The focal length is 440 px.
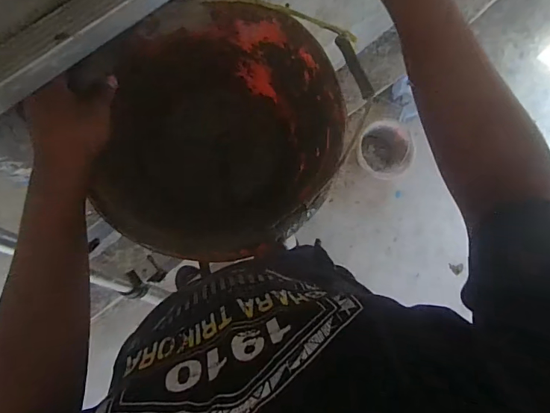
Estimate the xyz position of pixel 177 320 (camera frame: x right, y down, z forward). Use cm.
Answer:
(-9.1, 10.7, 40.9)

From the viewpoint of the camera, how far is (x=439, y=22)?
1.277 feet

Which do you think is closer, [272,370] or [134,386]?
[272,370]

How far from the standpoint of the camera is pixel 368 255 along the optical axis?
7.055 feet

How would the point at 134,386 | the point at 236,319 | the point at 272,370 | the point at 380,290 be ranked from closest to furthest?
the point at 272,370 < the point at 134,386 < the point at 236,319 < the point at 380,290

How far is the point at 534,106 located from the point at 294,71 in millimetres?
2256

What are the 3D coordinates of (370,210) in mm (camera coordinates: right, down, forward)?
(472, 23, 2156)

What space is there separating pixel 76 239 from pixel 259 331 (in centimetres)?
22.1

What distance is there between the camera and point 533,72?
7.373 feet

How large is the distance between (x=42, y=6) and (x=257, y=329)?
0.33m

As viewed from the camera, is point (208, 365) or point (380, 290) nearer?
point (208, 365)

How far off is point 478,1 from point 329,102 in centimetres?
207.1

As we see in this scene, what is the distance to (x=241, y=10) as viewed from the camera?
18.41 inches

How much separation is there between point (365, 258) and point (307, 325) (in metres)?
1.91

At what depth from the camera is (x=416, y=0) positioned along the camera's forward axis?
1.274ft

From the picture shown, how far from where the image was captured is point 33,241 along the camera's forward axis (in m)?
0.41

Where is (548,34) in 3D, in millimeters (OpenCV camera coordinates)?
(1408, -882, 2230)

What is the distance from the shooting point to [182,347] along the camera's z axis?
350mm

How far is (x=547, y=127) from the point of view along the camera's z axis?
230.4 centimetres

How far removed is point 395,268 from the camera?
2110 millimetres

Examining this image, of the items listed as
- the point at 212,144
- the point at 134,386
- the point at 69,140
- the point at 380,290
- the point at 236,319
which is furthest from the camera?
the point at 380,290

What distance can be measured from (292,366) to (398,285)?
6.383ft
